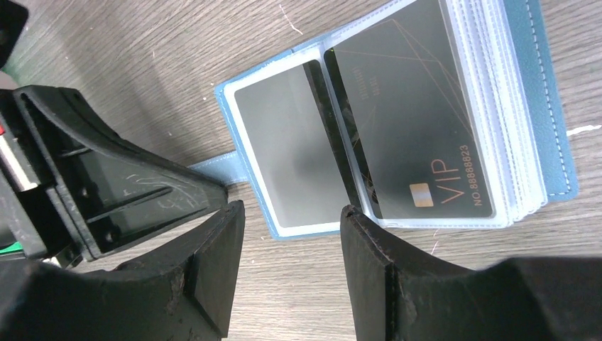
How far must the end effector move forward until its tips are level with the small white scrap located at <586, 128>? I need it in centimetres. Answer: 1.0
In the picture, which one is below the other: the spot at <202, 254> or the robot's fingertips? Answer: the spot at <202, 254>
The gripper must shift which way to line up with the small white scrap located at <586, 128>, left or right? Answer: right
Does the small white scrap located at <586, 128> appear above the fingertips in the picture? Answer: yes
